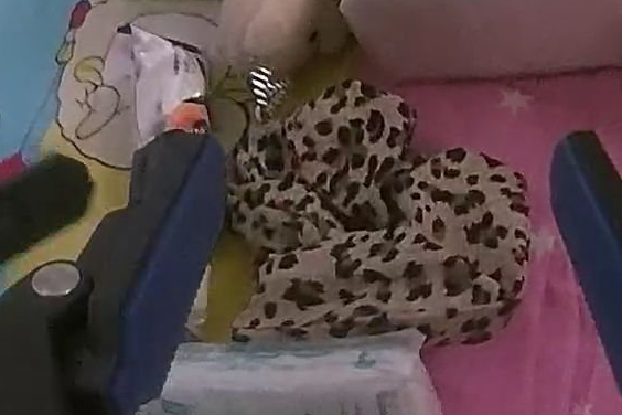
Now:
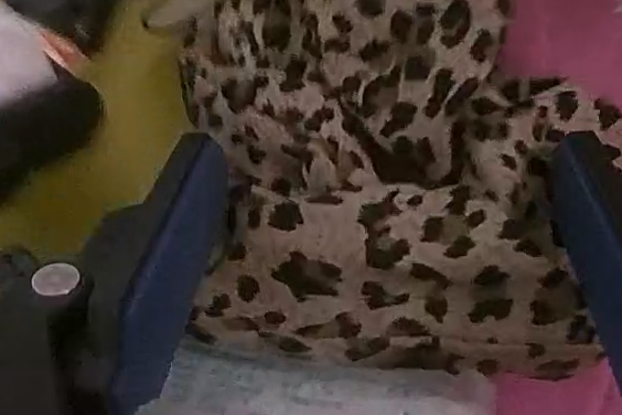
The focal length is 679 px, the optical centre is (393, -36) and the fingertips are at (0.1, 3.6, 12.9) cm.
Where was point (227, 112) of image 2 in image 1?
[248, 210]
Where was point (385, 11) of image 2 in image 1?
[333, 129]
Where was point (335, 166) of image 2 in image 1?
[318, 229]
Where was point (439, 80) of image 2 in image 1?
[370, 163]
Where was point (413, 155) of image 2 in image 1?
[364, 214]
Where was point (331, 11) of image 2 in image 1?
[301, 136]
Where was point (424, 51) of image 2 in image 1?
[360, 148]
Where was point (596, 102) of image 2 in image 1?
[480, 153]
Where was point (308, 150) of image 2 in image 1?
[299, 222]
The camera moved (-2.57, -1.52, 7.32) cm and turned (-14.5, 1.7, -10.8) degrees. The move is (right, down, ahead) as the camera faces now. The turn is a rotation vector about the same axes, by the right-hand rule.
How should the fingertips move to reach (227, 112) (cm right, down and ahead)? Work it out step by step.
Match in image 1: (248, 210)
Lens distortion: too large to triangulate
Depth by eye ≈ 13.1 cm
Right of the camera = (x − centre x) × depth ÷ focal length = (227 − 393) × 13.1 ÷ 679 = -3.2 cm
Down from the camera = (y − centre y) × depth ÷ focal length = (112 − (-36)) × 13.1 ÷ 679 = 2.9 cm
Offset = (right, down, depth) − fingertips = (-3.2, 2.9, 13.1) − (0.1, 3.6, 12.9) = (-3.3, -0.7, 0.2) cm
Between the fingers? maybe
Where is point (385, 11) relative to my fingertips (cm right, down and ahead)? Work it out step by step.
Match in image 1: (333, 129)
Lens distortion: small
Without the rotation = (333, 129) rotated by (14.5, -1.7, 10.8) degrees = (301, -60)
Shift in x = 301 − 385 = -84 px
Pixels from centre = 301 − 393 = -92 px
Depth = (focal length × move right − pixels from centre × move ahead) ÷ shift = (679 × (-2.57) − (-92) × 7.32) ÷ (-84) = (-1745.03 − (-673.44)) ÷ (-84) = -1071.59 ÷ (-84) = 12.8 cm
Right of the camera = (x − centre x) × depth ÷ focal length = (385 − 393) × 12.8 ÷ 679 = -0.2 cm
Down from the camera = (y − centre y) × depth ÷ focal length = (11 − (-36)) × 12.8 ÷ 679 = 0.9 cm
Offset = (right, down, depth) − fingertips = (-0.2, 0.9, 12.8) − (0.1, 3.6, 12.9) = (-0.3, -2.7, -0.1) cm
Between the fingers? no
